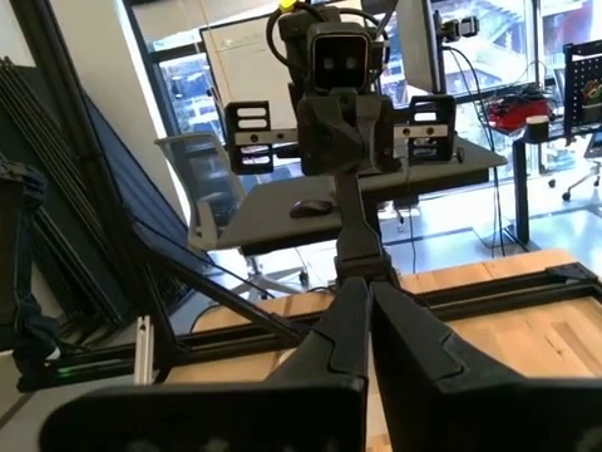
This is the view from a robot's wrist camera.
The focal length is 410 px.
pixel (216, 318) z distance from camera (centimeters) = 83.5
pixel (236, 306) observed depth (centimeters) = 67.5
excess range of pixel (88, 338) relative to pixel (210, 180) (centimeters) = 38.3
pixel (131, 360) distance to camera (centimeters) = 75.1
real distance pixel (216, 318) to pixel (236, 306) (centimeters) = 18.1
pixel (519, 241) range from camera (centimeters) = 257.0
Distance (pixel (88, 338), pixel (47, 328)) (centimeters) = 221.6
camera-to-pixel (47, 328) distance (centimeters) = 75.5
